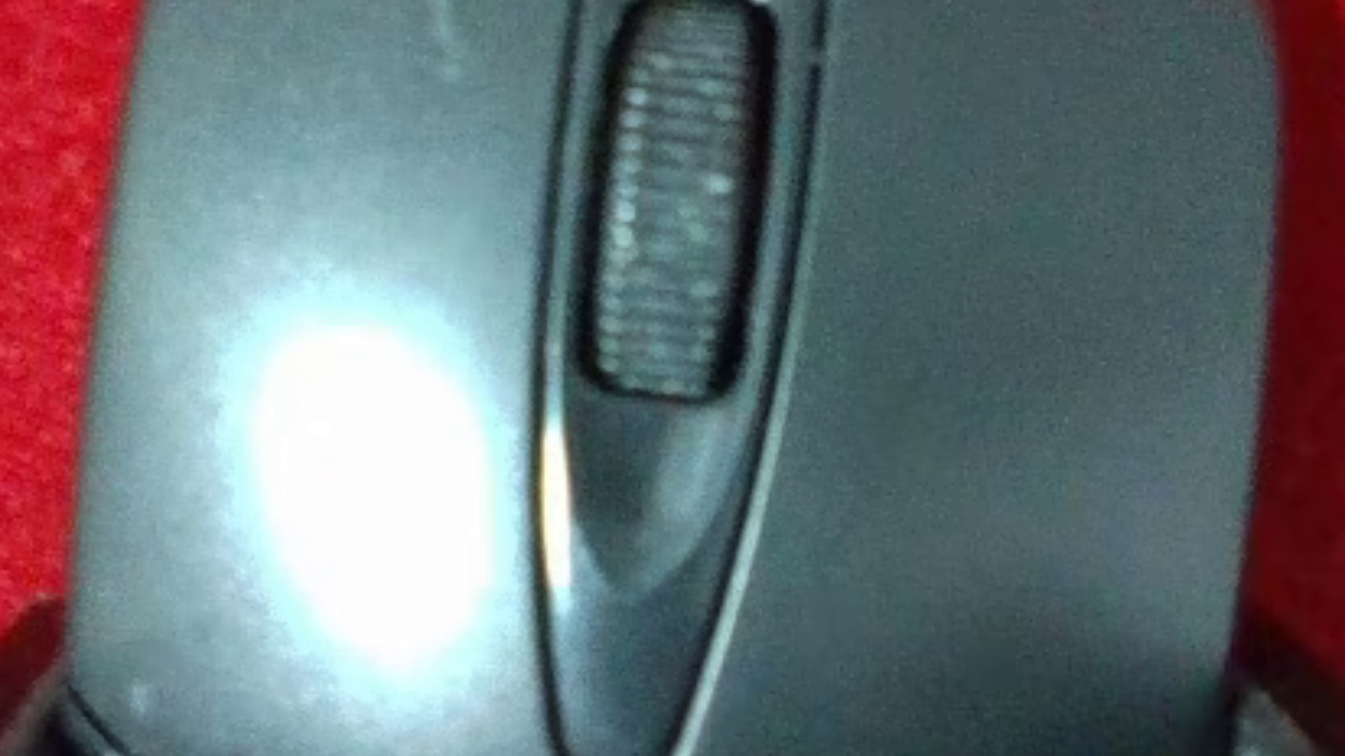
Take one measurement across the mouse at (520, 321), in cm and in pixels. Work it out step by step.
True span: about 5.6 cm
Endpoints: (103, 282), (1258, 390)
Span in the image = sqrt((1258 - 103)^2 + (390 - 282)^2) = 1160 px
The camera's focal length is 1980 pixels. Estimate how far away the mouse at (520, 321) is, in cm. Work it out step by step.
Distance = focal length * true span / span in the image = 1980 * 5.6 / 1160 = 9.6 cm
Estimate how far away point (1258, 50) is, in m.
0.10
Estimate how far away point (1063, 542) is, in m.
0.09
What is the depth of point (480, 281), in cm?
9.4
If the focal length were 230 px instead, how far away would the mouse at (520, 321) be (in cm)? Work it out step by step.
Distance = focal length * true span / span in the image = 230 * 5.6 / 1160 = 1.1 cm
